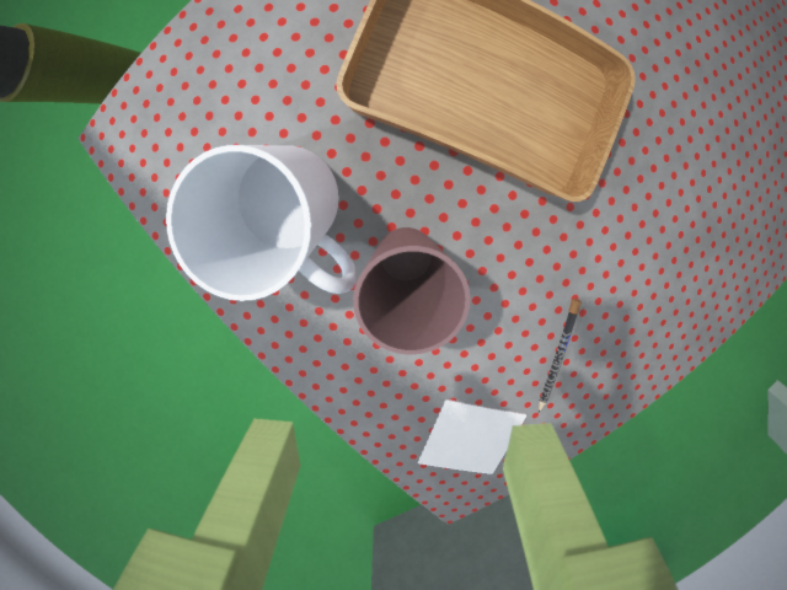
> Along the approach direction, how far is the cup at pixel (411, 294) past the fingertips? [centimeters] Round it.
19 cm
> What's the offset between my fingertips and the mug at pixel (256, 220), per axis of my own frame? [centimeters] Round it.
left 12 cm / up 4 cm / forward 21 cm
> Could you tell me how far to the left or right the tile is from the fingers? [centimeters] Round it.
right 7 cm
